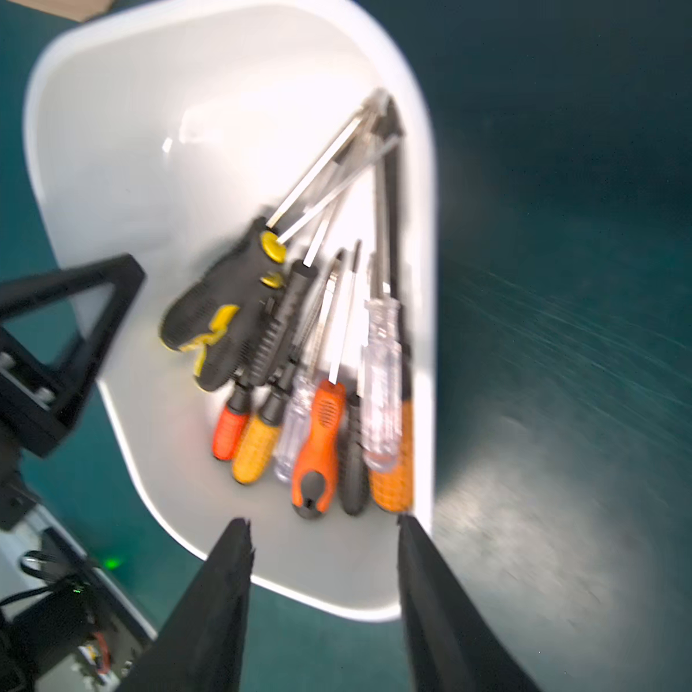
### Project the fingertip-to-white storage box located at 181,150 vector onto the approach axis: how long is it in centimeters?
14.5 centimetres

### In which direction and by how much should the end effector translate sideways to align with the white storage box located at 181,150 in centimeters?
7.0 centimetres to the left

